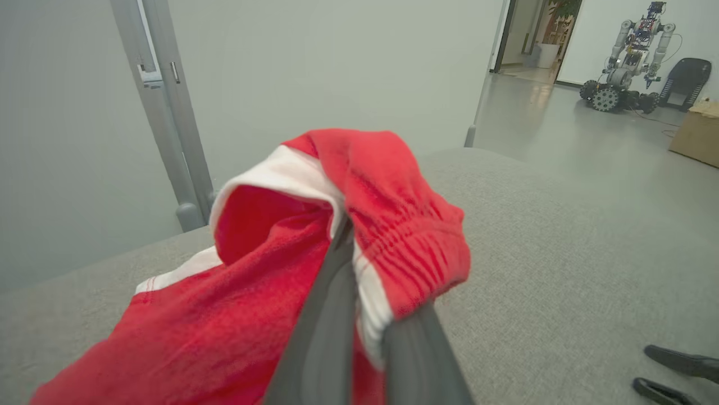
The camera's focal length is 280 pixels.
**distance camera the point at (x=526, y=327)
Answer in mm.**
Around 212 millimetres.

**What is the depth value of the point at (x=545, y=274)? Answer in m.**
Around 0.265 metres.

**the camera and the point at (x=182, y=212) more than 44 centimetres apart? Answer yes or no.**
Yes.

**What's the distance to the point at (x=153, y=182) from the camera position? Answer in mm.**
Around 501 millimetres.

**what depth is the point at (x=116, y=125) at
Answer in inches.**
Around 16.8 inches.

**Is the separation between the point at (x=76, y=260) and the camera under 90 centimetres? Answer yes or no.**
Yes.

